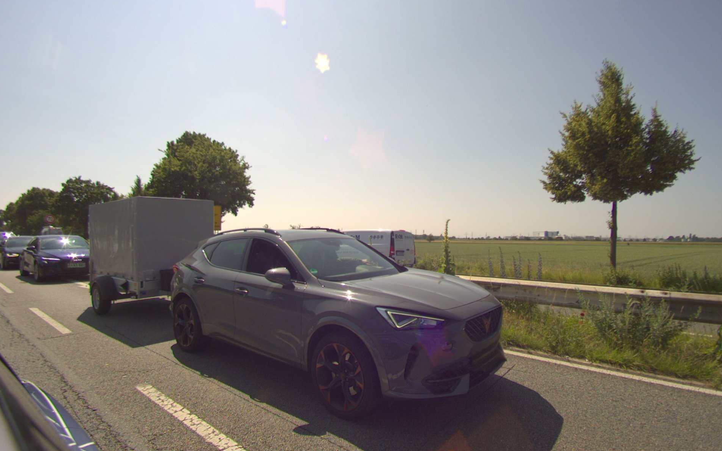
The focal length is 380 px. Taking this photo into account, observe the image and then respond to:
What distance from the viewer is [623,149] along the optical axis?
16.4 m

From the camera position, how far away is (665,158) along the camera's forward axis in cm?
1563

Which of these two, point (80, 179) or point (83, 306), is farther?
point (80, 179)

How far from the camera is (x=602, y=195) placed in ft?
52.5

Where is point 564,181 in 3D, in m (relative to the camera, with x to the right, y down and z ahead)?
(9.95, -2.11, 18.72)

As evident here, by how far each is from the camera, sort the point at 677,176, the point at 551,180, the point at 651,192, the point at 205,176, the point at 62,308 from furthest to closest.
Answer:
1. the point at 205,176
2. the point at 551,180
3. the point at 651,192
4. the point at 677,176
5. the point at 62,308

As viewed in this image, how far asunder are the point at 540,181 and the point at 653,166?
4614 millimetres

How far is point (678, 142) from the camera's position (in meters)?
16.0

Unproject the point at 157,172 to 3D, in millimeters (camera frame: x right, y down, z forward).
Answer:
(-21674, -5477, 39763)

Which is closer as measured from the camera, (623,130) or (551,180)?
(623,130)

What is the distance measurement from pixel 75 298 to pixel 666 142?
70.9 feet

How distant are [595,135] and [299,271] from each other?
16.3 meters

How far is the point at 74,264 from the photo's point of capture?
38.6 feet

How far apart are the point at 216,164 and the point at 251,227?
36871 mm

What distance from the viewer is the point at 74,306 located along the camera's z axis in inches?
310

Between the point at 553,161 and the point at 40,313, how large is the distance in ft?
64.1

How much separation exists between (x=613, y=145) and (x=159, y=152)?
3440 centimetres

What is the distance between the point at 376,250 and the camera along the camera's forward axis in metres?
4.60

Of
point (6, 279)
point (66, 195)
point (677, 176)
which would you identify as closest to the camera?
point (6, 279)

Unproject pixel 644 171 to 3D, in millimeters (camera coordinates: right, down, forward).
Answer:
(11616, -2158, 15663)

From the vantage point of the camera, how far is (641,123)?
15959mm

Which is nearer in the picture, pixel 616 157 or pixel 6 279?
pixel 6 279

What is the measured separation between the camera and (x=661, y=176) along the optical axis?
52.4 feet
